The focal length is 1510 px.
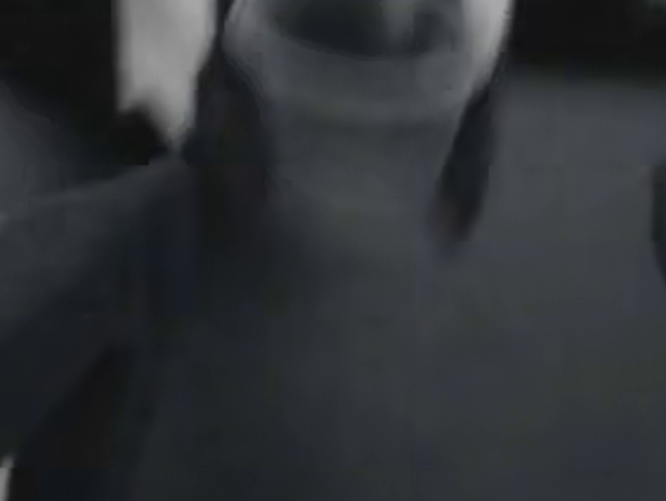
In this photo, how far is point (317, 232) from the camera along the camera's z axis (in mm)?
470

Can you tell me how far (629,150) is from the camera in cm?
52.7

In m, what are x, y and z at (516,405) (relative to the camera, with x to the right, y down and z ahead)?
(0.051, 0.043, 0.420)

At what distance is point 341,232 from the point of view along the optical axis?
47.2 centimetres

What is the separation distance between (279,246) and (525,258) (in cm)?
7.7

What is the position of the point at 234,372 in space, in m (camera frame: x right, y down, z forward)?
(-0.026, 0.033, 0.418)

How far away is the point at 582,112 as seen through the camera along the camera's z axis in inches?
21.39

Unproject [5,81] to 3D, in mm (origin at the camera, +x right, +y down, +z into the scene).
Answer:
(-110, -57, 517)

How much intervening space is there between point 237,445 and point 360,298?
7.0 cm

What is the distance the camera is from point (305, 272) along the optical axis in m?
0.455

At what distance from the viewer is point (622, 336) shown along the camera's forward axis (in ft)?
1.467

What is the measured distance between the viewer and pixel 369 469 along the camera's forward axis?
15.53 inches

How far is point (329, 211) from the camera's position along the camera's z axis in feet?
1.571

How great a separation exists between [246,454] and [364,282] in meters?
0.079

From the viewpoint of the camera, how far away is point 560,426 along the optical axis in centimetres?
41.4
